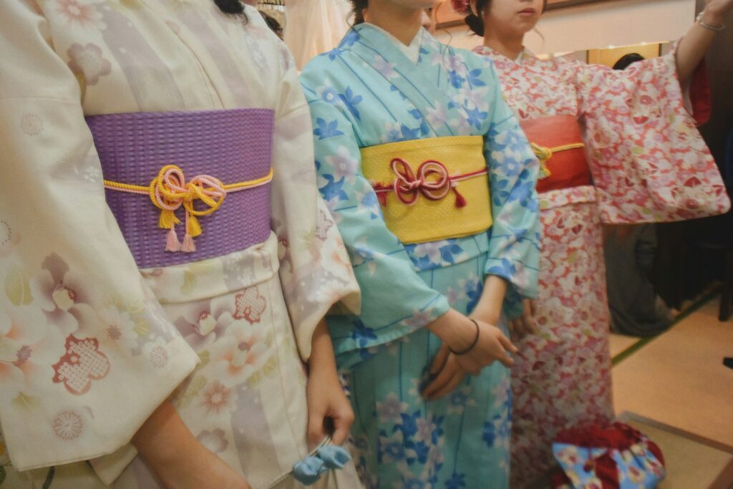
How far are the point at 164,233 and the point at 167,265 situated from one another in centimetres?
4

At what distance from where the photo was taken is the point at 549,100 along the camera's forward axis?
167cm

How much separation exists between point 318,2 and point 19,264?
227cm

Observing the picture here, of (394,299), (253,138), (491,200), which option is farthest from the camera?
(491,200)

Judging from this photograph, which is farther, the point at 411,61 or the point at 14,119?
the point at 411,61

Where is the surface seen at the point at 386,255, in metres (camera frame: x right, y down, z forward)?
(0.04, 0.02, 1.05)

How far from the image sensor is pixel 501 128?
1.27m

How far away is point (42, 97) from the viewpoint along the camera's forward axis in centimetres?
66

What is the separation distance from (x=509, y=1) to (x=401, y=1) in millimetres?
653

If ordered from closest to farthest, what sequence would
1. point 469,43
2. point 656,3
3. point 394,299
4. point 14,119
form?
point 14,119 < point 394,299 < point 656,3 < point 469,43

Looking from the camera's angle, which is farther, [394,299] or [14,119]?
[394,299]

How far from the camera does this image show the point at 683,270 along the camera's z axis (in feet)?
10.6

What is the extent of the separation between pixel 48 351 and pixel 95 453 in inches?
5.3

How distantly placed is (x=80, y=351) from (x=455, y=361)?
0.70 metres

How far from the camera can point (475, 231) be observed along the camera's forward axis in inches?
47.7

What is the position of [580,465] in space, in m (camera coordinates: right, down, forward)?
(0.60, 0.62, 1.58)

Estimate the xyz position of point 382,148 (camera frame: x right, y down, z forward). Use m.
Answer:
(0.03, -0.19, 1.11)

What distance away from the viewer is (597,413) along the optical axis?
5.75ft

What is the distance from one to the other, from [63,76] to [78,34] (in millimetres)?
65

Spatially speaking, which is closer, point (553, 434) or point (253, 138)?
point (253, 138)

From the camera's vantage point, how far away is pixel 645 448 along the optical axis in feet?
5.29

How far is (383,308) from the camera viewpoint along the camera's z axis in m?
1.05

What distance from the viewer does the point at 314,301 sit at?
90 cm
